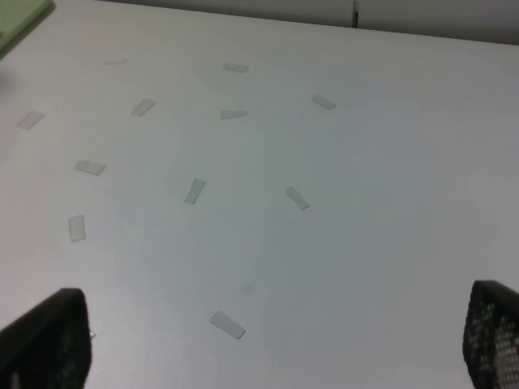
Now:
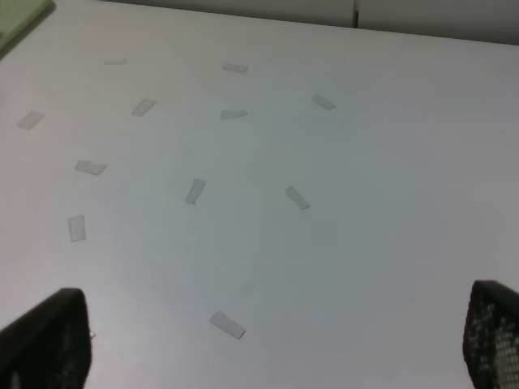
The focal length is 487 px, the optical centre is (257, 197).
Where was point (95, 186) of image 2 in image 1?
[95, 186]
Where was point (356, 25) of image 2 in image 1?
[356, 25]
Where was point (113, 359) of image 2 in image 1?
[112, 359]
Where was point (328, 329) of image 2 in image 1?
[327, 329]
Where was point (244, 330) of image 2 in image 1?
[244, 330]
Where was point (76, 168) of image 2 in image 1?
[76, 168]
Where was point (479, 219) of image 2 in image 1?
[479, 219]
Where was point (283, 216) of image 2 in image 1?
[283, 216]
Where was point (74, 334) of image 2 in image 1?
on the gripper
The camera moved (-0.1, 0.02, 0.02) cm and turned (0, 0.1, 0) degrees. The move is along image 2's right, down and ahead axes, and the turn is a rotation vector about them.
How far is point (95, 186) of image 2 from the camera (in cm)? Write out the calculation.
Match in image 1: (95, 186)
Lens distortion: small
Without the rotation = (95, 186) rotated by (0, -0.1, 0) degrees = (94, 186)
Shift in x = 94 − 95 = -1 px, too small to triangulate
Depth by eye ≈ 52.0 cm
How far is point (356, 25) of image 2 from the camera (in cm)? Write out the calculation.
Match in image 1: (356, 25)
Lens distortion: small
Without the rotation = (356, 25) rotated by (0, -0.1, 0) degrees = (355, 25)
Shift in x = 355 − 356 = -1 px, too small to triangulate
Depth by eye ≈ 69.2 cm
